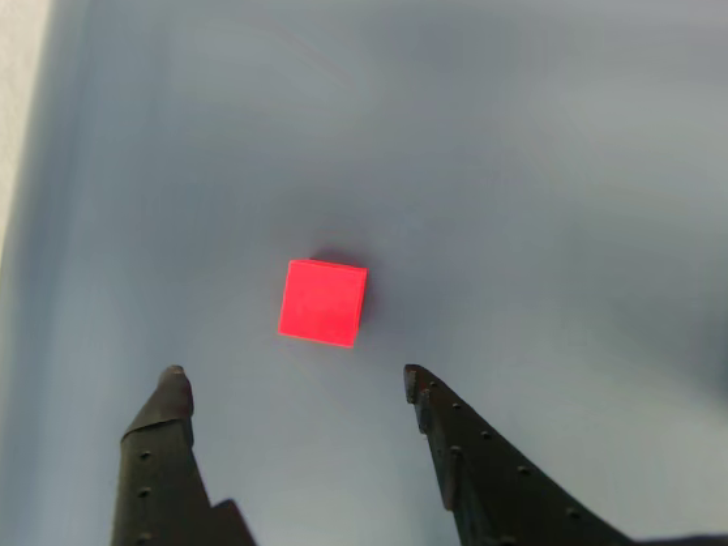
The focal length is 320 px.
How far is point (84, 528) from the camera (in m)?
0.220
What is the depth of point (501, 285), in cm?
18.1
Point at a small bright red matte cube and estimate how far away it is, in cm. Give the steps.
Pixel: (322, 291)
Edge pixels: (285, 295), (361, 308)
Size in the image = sqrt((361 - 285)^2 + (308 - 295)^2) = 77 px
Actual size: about 3.6 cm
Distance from the camera = focal length * actual size / size in the image = 320 * 3.6 / 77 = 15.0 cm
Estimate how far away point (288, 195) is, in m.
0.194
